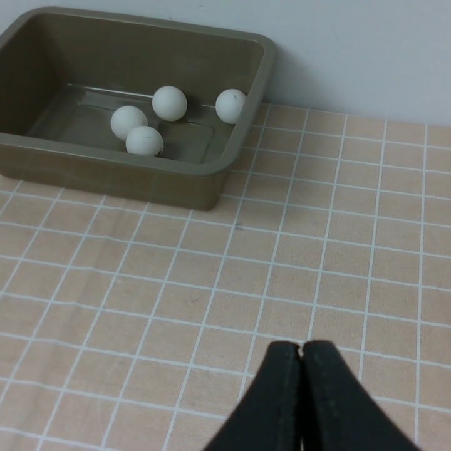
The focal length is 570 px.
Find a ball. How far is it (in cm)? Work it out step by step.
Location: (168, 98)
Endpoints: (169, 86), (169, 121)
Size in pixels = 121 - 86 = 35 px
Real size ≈ 4.0 cm
Depth = focal length × real size / size in pixels = 570 × 4.0 / 35 = 65.1 cm
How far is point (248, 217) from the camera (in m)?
0.59
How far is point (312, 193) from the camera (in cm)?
60.9
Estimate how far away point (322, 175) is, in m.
0.62
